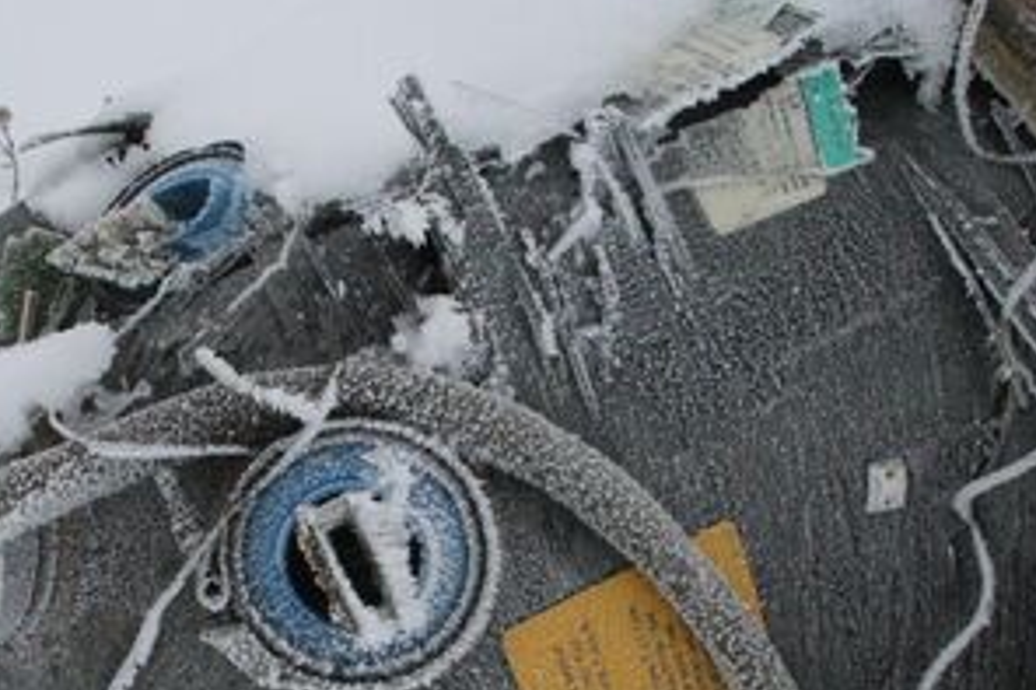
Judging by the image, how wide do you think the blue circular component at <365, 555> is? 21.0 centimetres
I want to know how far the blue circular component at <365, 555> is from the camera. 193.3 centimetres
